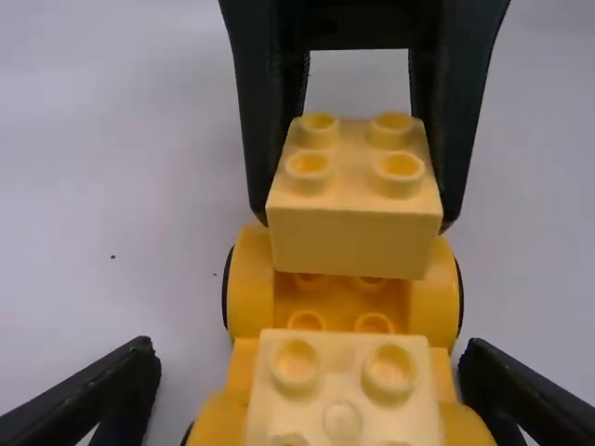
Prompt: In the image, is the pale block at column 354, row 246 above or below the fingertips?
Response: above

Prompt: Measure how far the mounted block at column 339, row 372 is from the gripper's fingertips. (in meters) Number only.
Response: 0.032

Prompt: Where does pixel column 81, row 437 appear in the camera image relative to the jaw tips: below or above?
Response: below

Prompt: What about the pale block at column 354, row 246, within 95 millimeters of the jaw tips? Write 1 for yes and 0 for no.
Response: 1

